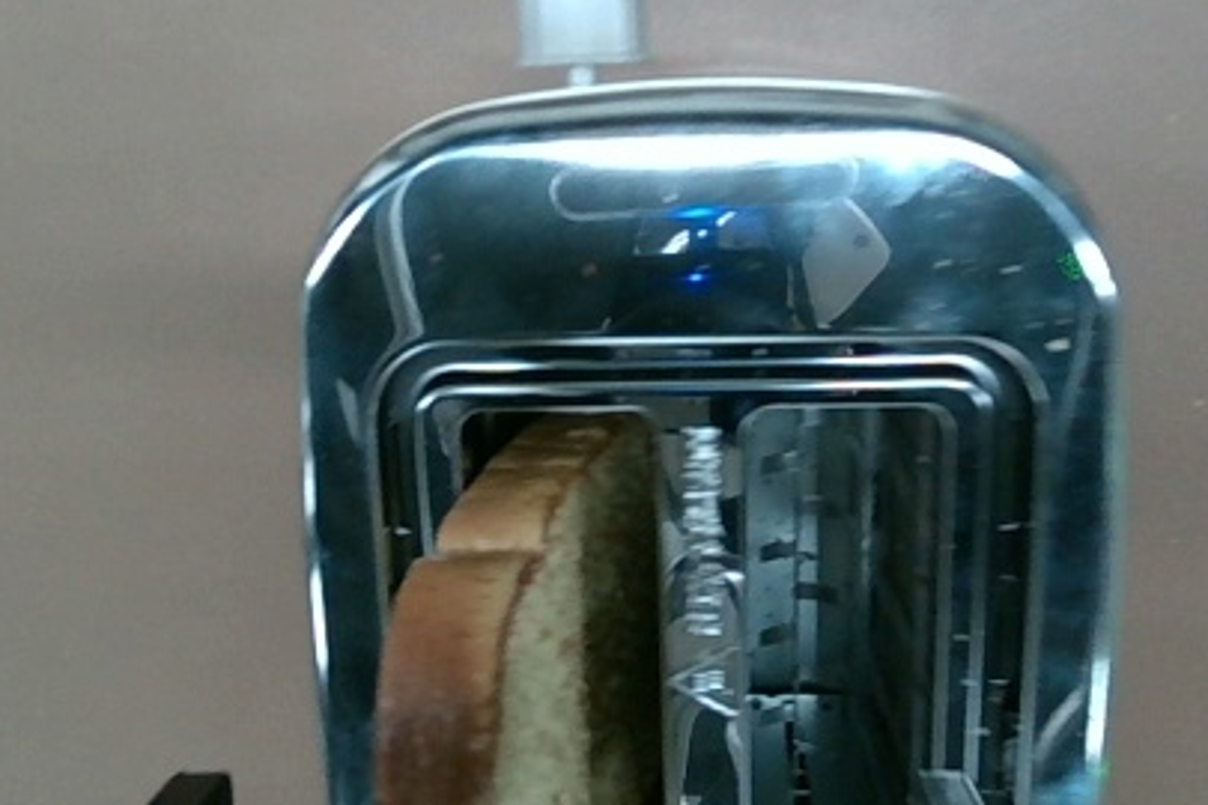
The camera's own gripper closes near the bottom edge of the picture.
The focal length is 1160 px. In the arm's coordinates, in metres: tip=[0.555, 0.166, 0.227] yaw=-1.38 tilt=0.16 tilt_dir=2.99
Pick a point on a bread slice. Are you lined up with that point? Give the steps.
Bread slice: pixel (514, 752)
Where the gripper would land: (616, 583)
Gap right in the image ≈ -0.012 m
Gap up in the image ≈ -0.005 m
Image right, in the arm's axes = (cos(yaw), sin(yaw)) = (cos(-1.38), sin(-1.38)) = (0.190, -0.982)
Image up, in the arm's axes = (-sin(yaw), cos(yaw)) = (0.982, 0.190)
Move = gap right * image right + gap up * image up = -0.012 * (0.190, -0.982) + (-0.005) * (0.982, 0.190) = (-0.007, 0.011) m
New position = tip + move = (0.555, 0.166) + (-0.007, 0.011) = (0.548, 0.177) m
Length of the move = sqrt((-0.007)^2 + 0.011^2) = 0.013 m
Lined up (within 0.02 m)? 0.013 < 0.02, so yes
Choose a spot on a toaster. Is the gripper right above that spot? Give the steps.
Toaster: pixel (839, 287)
Where the gripper would land: (616, 583)
Gap right in the image ≈ 0.042 m
Gap up in the image ≈ 0.064 m
Image right, in the arm's axes = (cos(yaw), sin(yaw)) = (cos(-1.38), sin(-1.38)) = (0.190, -0.982)
Image up, in the arm's axes = (-sin(yaw), cos(yaw)) = (0.982, 0.190)
Move = gap right * image right + gap up * image up = 0.042 * (0.190, -0.982) + 0.064 * (0.982, 0.190) = (0.071, -0.029) m
New position = tip + move = (0.555, 0.166) + (0.071, -0.029) = (0.626, 0.137) m
Length of the move = sqrt(0.071^2 + (-0.029)^2) = 0.077 m
Lined up (within 0.02 m)? 0.077 >= 0.02, so no
